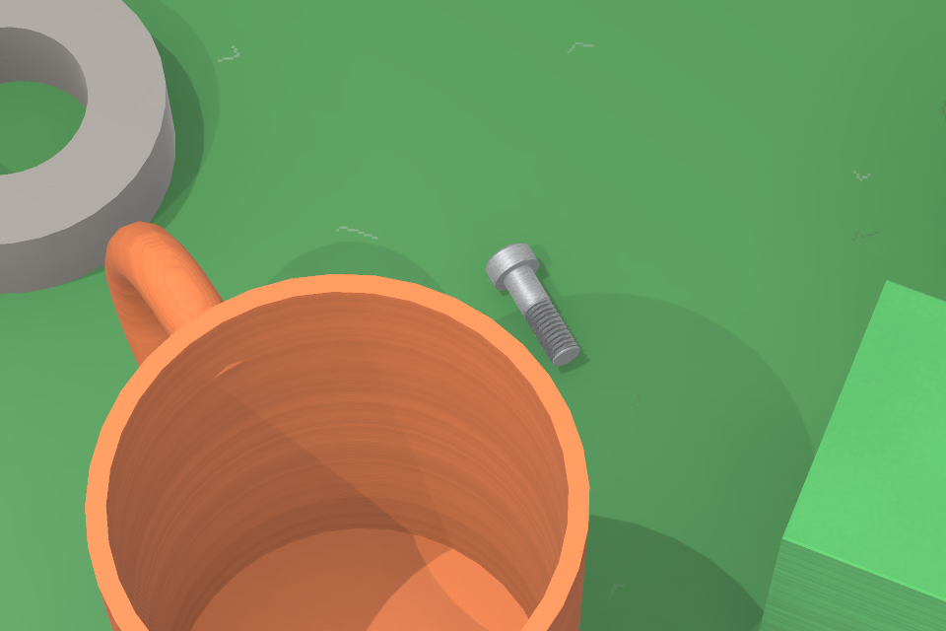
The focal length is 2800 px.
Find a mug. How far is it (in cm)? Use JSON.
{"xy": [328, 459], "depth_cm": 46.6}
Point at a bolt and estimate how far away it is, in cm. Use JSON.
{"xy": [532, 300], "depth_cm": 51.0}
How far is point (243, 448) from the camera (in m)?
0.451
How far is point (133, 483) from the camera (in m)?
0.418
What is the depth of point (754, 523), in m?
0.498
